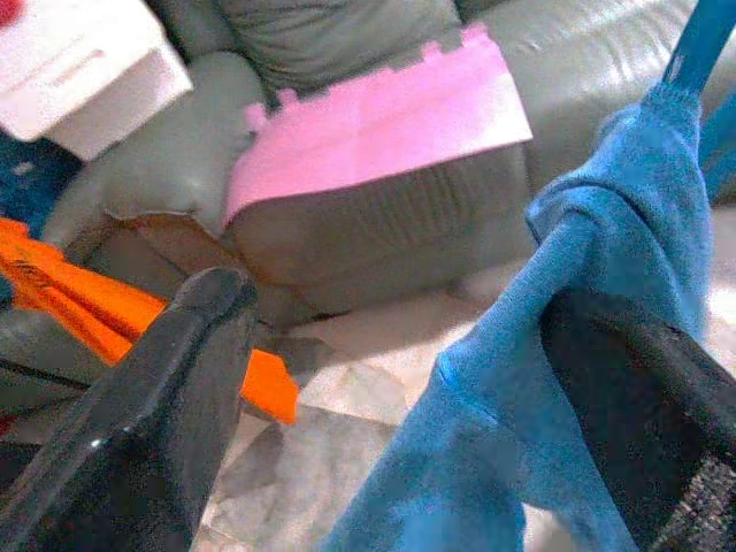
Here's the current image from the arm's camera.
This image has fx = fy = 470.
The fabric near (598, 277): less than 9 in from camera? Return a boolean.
True
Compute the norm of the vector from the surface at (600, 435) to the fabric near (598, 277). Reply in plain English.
Best guess: 1.4 in.
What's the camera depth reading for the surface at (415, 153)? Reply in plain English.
Roughly 29.2 in.
